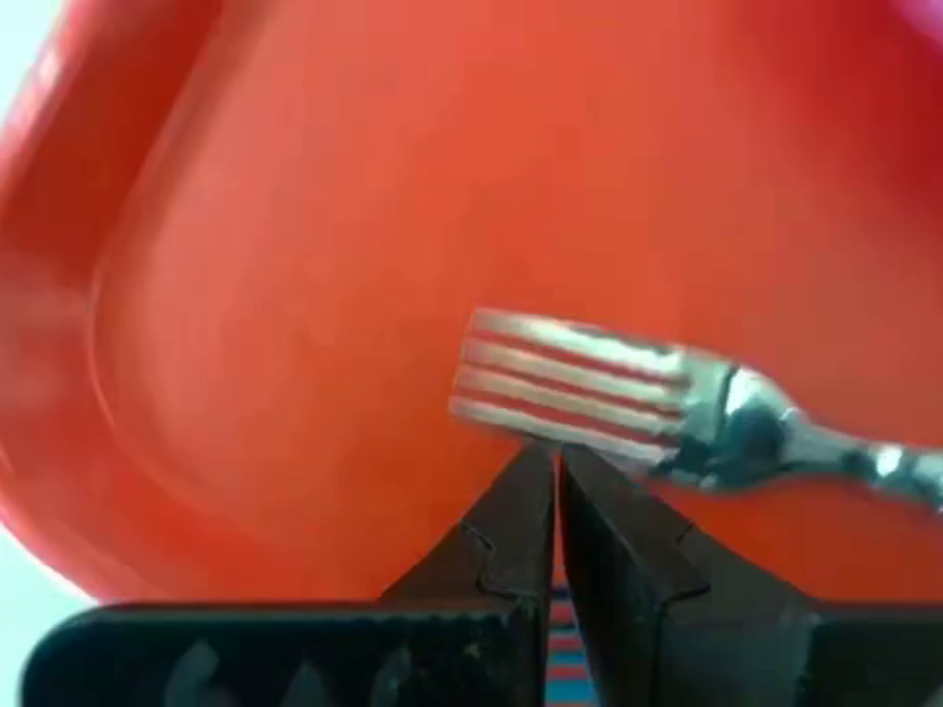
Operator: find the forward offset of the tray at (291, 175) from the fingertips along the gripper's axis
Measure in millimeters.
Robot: Roughly 76mm
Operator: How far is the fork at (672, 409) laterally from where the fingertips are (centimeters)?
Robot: 3.0cm right
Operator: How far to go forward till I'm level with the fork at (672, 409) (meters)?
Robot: Roughly 0.037m
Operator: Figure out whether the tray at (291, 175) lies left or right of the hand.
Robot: Left
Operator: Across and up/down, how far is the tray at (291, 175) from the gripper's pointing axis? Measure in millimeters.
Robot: 64mm left and 44mm up
